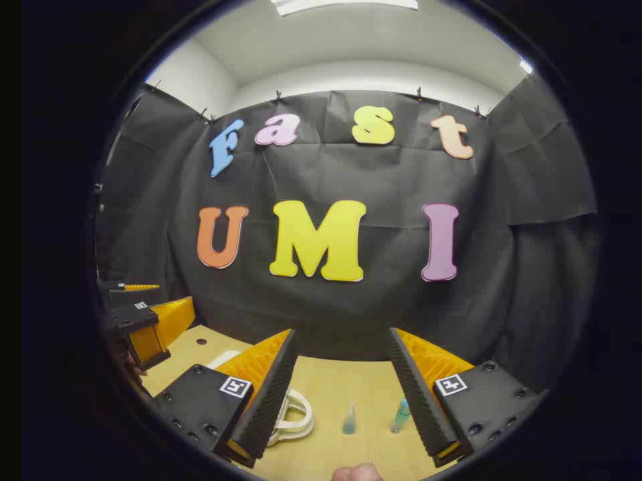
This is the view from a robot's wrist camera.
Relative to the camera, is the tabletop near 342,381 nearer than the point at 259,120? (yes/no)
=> yes
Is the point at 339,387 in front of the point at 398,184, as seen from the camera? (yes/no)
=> yes
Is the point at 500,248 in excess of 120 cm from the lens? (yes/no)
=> no
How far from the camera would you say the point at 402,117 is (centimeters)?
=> approximately 79.2 cm
